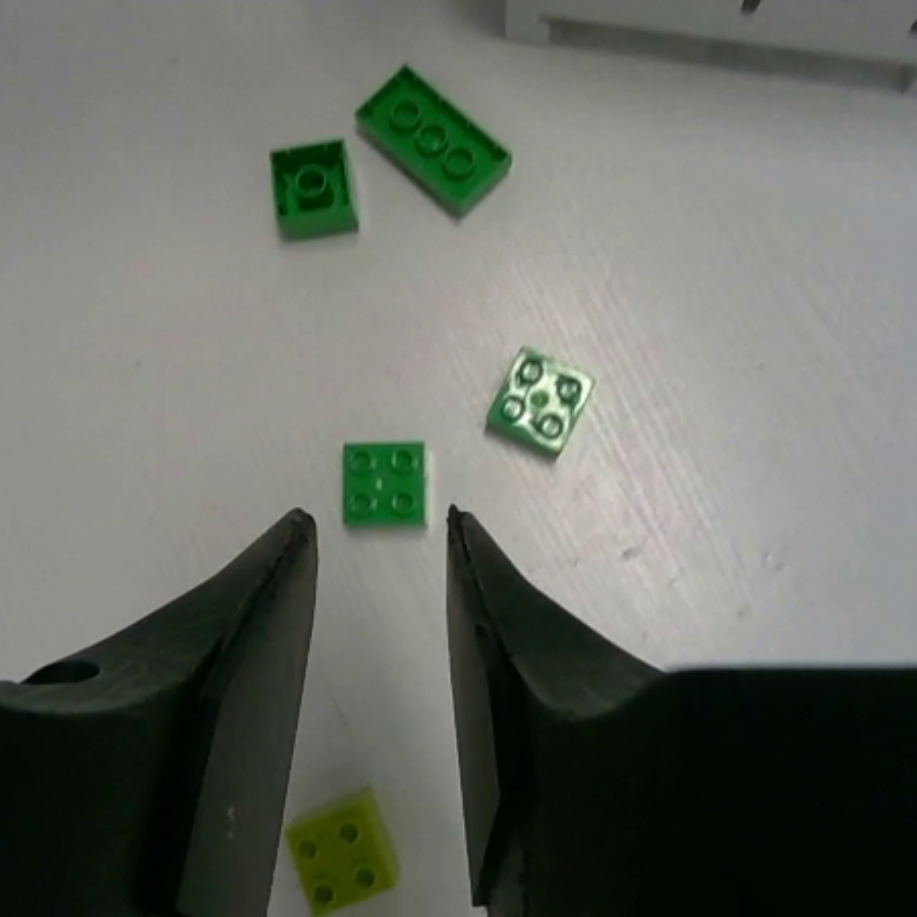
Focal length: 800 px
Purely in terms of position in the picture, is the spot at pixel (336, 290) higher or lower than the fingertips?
higher
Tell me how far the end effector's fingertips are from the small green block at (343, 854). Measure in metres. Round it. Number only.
0.19
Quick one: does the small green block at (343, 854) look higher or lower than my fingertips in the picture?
lower
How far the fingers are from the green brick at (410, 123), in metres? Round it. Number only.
0.24
